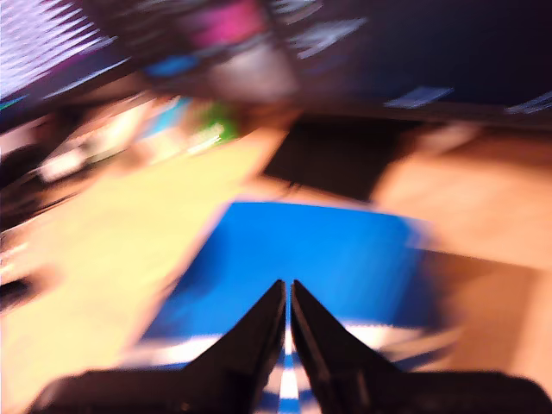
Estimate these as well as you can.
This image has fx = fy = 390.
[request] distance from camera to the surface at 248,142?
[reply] Approximately 60.0 cm.
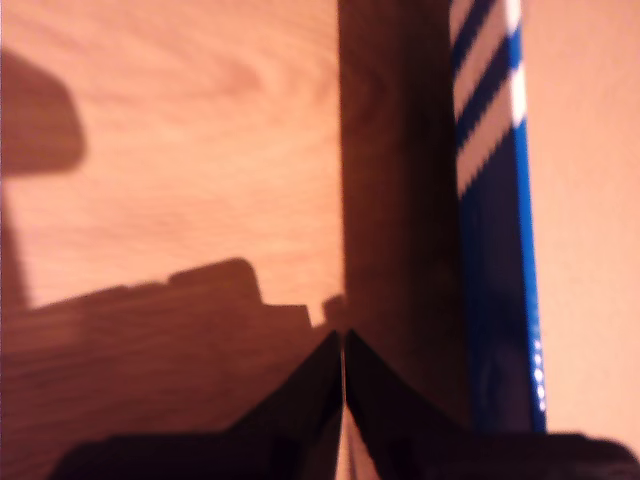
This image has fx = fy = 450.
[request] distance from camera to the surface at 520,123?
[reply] Approximately 11.0 cm.
